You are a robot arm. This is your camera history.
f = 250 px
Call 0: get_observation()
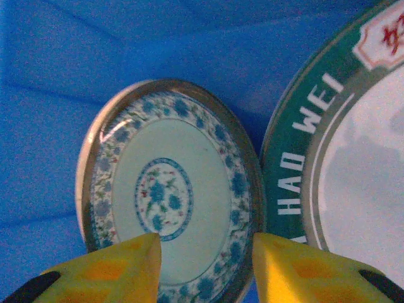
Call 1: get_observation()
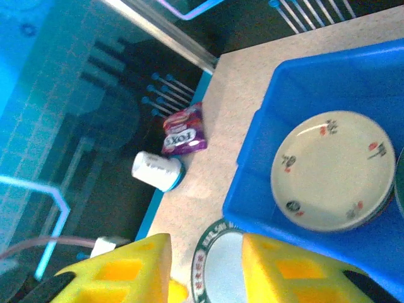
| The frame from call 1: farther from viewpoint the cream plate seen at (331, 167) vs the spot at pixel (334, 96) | The spot at pixel (334, 96) |
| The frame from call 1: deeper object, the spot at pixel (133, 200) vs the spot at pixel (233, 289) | The spot at pixel (133, 200) |
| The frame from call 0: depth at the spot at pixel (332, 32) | 13.5 cm |
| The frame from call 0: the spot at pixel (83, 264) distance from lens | 6.8 cm |
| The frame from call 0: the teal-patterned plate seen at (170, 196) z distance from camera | 15.6 cm |
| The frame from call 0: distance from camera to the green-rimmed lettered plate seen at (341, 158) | 12.3 cm |
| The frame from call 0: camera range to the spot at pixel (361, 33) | 10.5 cm |
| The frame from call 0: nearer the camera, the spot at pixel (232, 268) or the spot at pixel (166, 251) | The spot at pixel (232, 268) |
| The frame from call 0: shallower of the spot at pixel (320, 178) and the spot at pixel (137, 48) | The spot at pixel (320, 178) |
